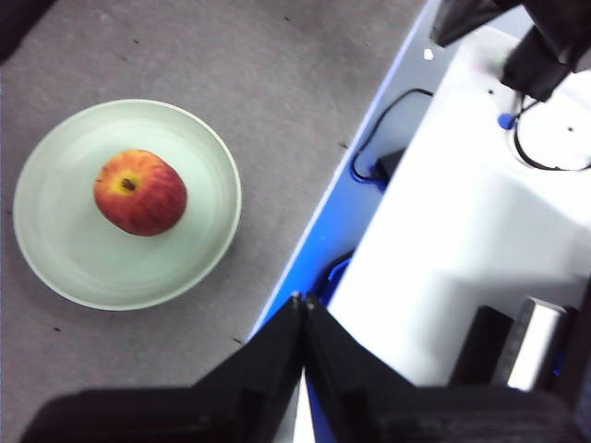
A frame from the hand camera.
Estimate the distance between the camera and the point at (491, 188). No need to be exact. Answer in a sentence. Answer: It's roughly 17 inches from the lens.
Please verify whether the lens is less than 30 inches from the point at (126, 259). (yes/no) Answer: yes
Quick one: depth of the point at (211, 186)? No need to be exact. Tell me briefly. Answer: About 16 inches from the camera.
Tell me the distance from the viewpoint to the point at (577, 264). No need to be exact. Tell me briefly. Answer: 17 inches or so.
